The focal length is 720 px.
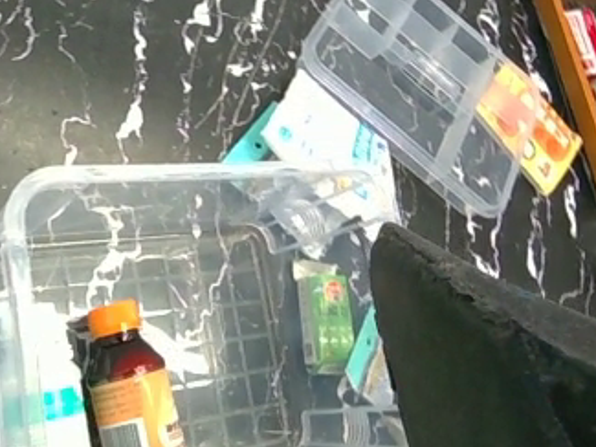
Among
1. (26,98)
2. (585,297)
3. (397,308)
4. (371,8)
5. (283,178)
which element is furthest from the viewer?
(585,297)

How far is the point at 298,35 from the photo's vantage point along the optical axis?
1.858ft

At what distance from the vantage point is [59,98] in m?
0.436

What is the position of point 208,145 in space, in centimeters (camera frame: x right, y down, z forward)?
(-6.2, -5.4, 49.2)

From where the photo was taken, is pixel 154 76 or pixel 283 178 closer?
pixel 283 178

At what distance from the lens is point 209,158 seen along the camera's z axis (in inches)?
19.33

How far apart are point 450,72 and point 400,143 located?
0.296 ft

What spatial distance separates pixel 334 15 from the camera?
1.889 feet

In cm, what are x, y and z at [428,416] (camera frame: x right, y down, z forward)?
(2.0, 3.0, 12.3)

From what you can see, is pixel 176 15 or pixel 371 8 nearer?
pixel 176 15

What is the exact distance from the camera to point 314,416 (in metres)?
0.479

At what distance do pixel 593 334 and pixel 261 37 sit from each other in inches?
18.85

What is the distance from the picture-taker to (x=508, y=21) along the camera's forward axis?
728 mm

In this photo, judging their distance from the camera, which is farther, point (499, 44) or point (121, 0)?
point (499, 44)

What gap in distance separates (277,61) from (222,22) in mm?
52

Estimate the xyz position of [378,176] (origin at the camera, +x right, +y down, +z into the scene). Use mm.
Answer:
(43, -26, 405)

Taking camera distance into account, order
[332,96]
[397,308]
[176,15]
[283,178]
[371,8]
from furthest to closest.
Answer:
[371,8]
[332,96]
[176,15]
[283,178]
[397,308]

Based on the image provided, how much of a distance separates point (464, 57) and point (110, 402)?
16.74 inches

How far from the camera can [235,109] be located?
0.514 metres

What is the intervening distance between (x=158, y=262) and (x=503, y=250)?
314mm

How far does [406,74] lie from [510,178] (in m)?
0.118

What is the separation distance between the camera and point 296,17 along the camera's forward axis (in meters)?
0.569

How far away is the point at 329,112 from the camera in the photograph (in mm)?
536
